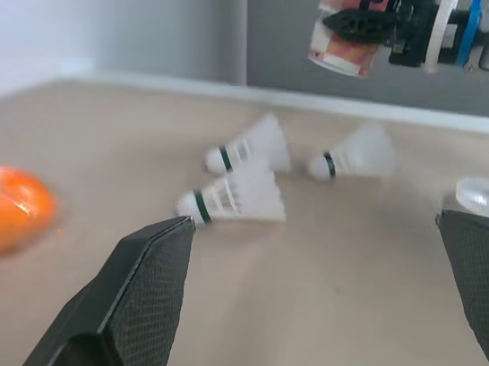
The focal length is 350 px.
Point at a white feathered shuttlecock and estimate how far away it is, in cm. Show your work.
Pixel: (247, 194)
Opposite edges: (190, 192), (279, 189)
Size in pixels = sqrt((279 - 190)^2 + (192 - 189)^2) = 89 px
True size: about 6.9 cm
Depth = focal length * true size / size in pixels = 350 * 6.9 / 89 = 27.1 cm
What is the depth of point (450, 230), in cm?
9.5
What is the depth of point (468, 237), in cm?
8.5
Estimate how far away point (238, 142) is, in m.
0.345
